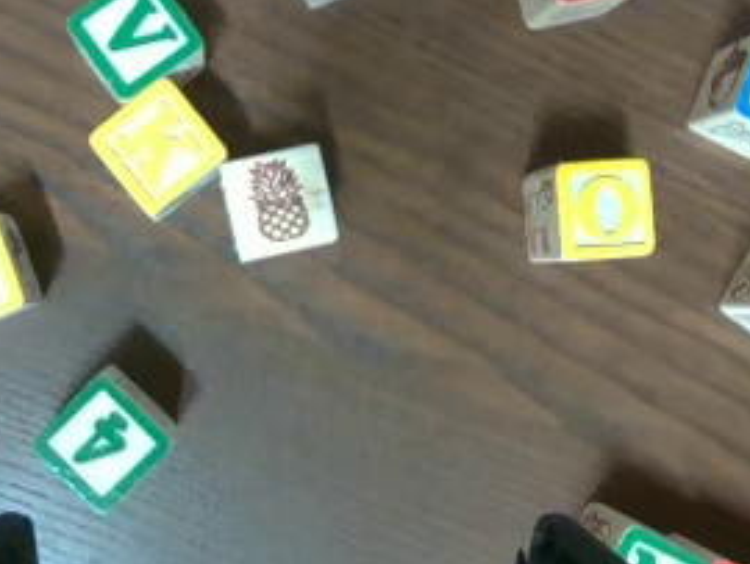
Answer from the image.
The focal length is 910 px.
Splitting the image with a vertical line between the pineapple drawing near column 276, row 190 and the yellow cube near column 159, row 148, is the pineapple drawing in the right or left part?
right

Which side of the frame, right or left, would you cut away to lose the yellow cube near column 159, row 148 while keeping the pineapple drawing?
left

